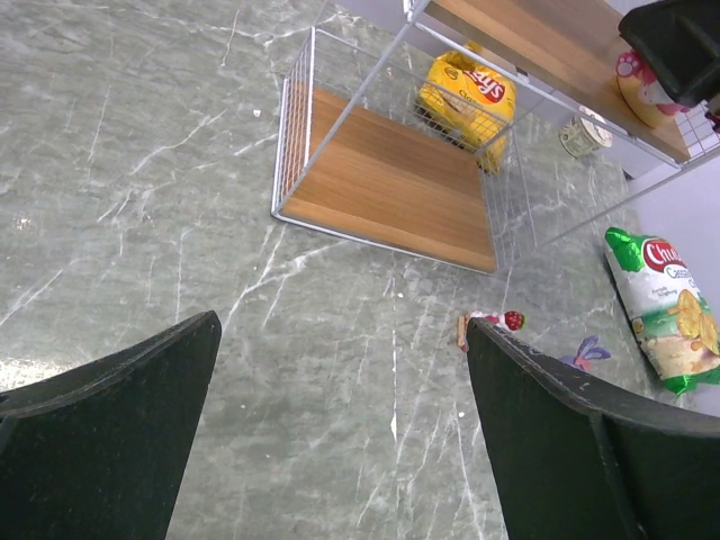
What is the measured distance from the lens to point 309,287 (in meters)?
0.44

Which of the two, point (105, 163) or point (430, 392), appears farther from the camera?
point (430, 392)

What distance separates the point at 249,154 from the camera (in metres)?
0.46

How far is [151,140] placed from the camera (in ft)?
1.35

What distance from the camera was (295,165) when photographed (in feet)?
1.38

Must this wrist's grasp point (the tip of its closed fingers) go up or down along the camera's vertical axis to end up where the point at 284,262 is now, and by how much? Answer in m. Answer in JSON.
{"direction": "up", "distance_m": 0.028}

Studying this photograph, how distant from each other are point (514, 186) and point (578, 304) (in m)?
0.21

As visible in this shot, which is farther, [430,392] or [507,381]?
[430,392]

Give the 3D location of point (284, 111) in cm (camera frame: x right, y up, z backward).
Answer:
(-8.6, 18.5, -50.5)

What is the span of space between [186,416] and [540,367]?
0.10m

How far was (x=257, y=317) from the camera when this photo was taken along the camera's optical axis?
397 millimetres

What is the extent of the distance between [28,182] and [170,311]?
0.15 meters

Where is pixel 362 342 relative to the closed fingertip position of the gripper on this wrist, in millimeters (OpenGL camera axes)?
(10, -52, -293)

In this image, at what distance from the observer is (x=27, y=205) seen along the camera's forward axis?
33.8 centimetres

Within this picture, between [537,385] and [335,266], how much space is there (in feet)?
1.24

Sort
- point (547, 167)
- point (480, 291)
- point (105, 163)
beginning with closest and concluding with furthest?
point (105, 163)
point (480, 291)
point (547, 167)

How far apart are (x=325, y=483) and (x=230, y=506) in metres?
0.08

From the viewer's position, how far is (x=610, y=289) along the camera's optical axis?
2.361 feet

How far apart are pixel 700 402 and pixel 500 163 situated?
533 millimetres

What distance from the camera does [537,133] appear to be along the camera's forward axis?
31.56 inches

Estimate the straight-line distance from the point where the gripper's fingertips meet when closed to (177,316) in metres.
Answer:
0.26

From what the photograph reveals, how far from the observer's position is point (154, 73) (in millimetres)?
442

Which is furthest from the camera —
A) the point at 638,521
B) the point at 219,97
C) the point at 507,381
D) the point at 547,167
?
the point at 547,167

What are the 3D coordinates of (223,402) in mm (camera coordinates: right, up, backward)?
(-109, -105, -355)

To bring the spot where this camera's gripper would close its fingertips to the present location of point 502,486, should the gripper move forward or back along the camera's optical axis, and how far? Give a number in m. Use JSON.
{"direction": "back", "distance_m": 0.039}

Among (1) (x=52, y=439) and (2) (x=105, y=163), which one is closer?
(1) (x=52, y=439)

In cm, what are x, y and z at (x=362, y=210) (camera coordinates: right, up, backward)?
(0.5, 6.9, -49.3)
